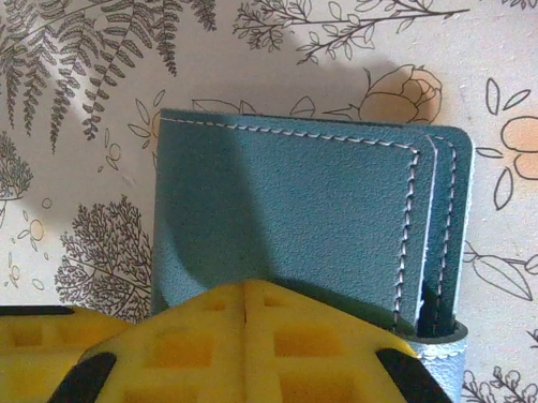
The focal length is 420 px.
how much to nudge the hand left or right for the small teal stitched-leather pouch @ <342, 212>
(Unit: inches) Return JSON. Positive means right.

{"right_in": 0.8}

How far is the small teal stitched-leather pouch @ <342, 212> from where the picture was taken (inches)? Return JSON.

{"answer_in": 3.4}

